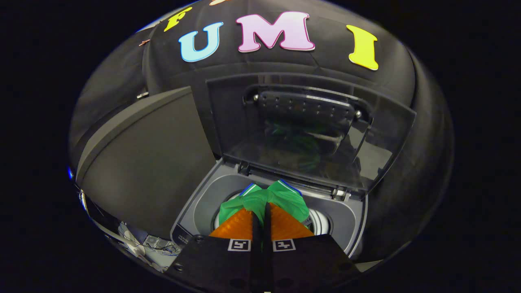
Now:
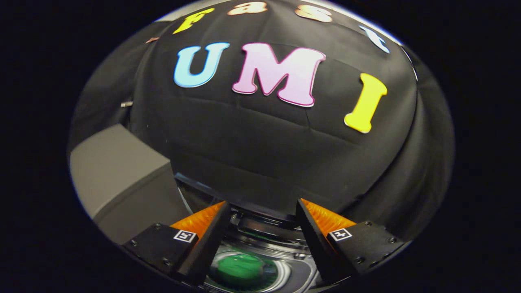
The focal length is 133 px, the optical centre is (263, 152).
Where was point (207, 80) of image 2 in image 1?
[214, 50]
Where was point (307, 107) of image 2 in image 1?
[310, 50]
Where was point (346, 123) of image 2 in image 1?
[352, 60]
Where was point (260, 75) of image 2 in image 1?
[260, 35]
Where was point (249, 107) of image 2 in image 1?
[259, 60]
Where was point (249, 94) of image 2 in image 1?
[255, 50]
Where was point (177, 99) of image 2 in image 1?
[191, 72]
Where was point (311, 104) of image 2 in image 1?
[313, 47]
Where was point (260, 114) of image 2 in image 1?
[270, 63]
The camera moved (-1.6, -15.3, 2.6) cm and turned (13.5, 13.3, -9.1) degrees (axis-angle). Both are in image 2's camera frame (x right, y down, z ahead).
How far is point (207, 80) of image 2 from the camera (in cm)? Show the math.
Match in image 1: (214, 50)
Lens distortion: too large to triangulate
Depth by eye ≈ 52.2 cm
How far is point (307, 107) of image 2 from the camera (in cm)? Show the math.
Match in image 1: (310, 50)
Lens distortion: too large to triangulate
Depth by eye ≈ 50.8 cm
